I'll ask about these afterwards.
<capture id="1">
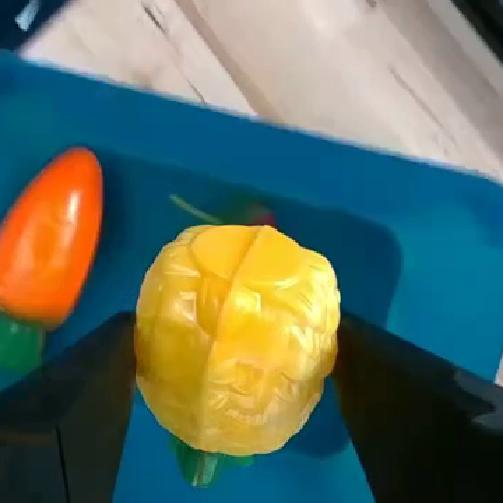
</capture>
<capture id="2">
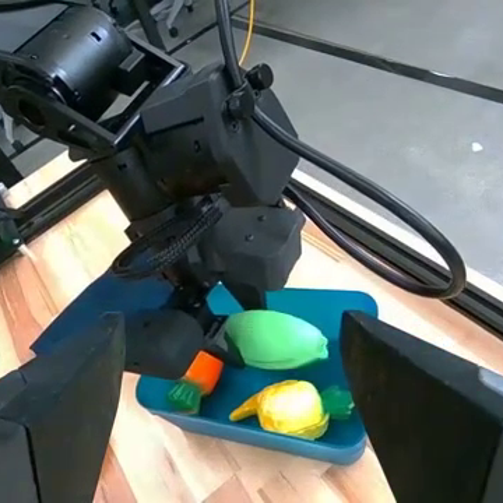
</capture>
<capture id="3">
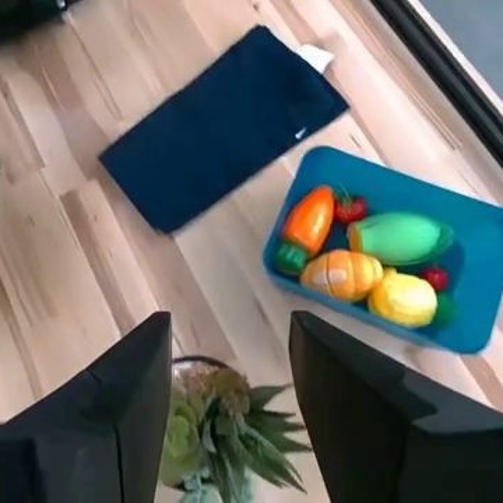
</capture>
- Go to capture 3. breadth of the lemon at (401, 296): 2.1 inches
